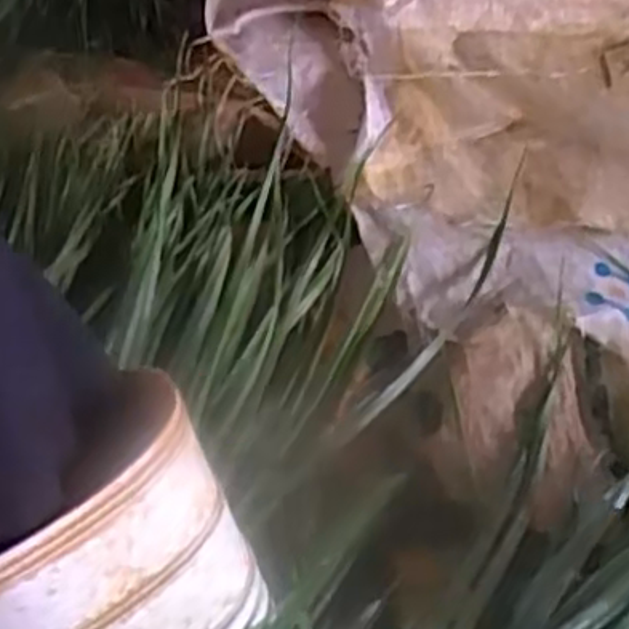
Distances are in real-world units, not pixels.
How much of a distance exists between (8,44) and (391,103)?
0.433 m

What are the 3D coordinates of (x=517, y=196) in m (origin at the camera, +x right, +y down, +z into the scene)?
(0.171, -0.100, 0.870)

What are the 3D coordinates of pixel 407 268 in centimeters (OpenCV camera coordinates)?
(7.5, -3.8, 83.8)

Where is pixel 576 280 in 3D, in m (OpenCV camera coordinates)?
(0.209, -0.027, 0.828)

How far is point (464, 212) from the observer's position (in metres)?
0.881

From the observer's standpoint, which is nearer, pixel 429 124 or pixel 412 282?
pixel 412 282

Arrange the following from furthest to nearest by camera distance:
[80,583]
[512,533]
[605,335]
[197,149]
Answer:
[197,149], [605,335], [512,533], [80,583]

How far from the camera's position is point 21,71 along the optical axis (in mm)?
1018

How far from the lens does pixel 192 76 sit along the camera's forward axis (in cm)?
95.4

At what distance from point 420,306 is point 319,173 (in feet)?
0.536

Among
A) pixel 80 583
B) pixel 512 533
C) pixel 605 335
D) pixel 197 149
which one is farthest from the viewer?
pixel 197 149

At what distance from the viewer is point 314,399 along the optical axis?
2.598 feet

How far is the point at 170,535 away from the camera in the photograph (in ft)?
1.380

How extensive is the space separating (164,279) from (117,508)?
0.436 metres

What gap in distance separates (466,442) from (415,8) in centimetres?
43.1

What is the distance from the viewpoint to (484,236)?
85.3cm

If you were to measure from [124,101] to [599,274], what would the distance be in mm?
463

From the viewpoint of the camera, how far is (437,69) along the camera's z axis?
958mm

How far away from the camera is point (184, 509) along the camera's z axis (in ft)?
1.388

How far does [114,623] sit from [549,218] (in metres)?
0.563

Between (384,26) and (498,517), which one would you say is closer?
(498,517)

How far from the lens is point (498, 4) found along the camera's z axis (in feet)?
3.145

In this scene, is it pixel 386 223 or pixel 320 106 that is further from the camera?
pixel 320 106
